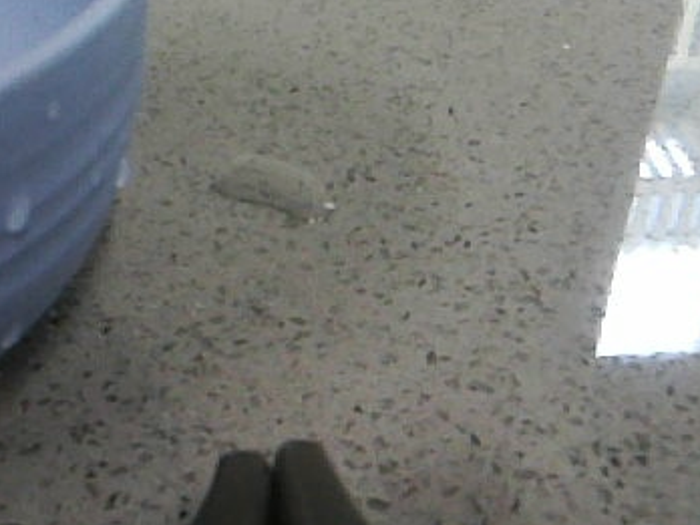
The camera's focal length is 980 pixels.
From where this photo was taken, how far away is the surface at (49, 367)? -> Roughly 17.8 cm from the viewpoint.
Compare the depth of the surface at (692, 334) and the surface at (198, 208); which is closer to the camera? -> Closer: the surface at (692, 334)
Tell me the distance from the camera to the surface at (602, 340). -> 18.9 cm or so.
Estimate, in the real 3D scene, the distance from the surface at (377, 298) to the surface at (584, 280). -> 4.2 cm or so.
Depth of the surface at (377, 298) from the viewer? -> I'd say 19.7 cm.
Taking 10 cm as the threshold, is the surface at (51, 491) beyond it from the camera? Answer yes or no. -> Yes
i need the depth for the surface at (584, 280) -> Approximately 20.3 cm.
